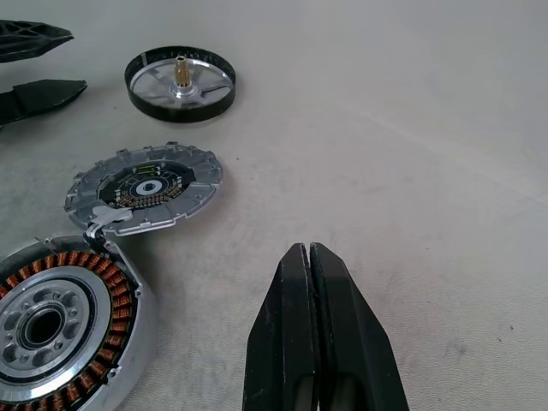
camera-to-spot at pixel <226, 180> distance: 22 centimetres.
the lid at <145, 188> minus the spot at pixel <418, 295> depth: 3 centimetres.
depth at the spot at pixel <505, 206>: 19 centimetres.
the spot at pixel <235, 287> depth: 17 centimetres.
camera range to the spot at pixel <175, 145>: 23 centimetres.
measured distance the spot at pixel <496, 324> to the lid at <145, 188>: 20 centimetres.
camera-to-spot at pixel <478, 286> distance: 17 centimetres.
